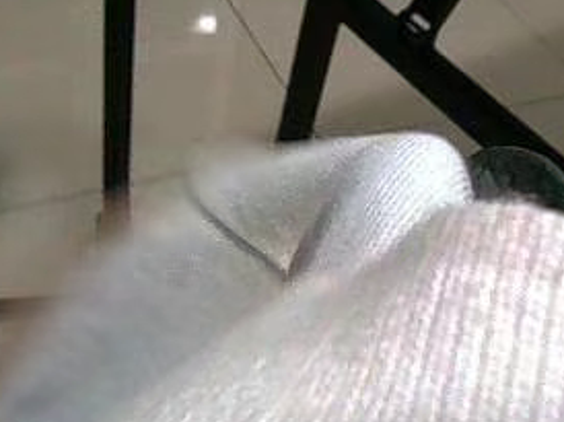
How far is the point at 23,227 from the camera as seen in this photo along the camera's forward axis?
3.174 feet

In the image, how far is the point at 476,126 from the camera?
624 millimetres

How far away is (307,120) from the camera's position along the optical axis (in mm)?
780

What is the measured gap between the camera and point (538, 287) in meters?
0.057

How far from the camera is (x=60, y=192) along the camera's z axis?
1002 millimetres

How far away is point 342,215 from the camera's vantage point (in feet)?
0.267
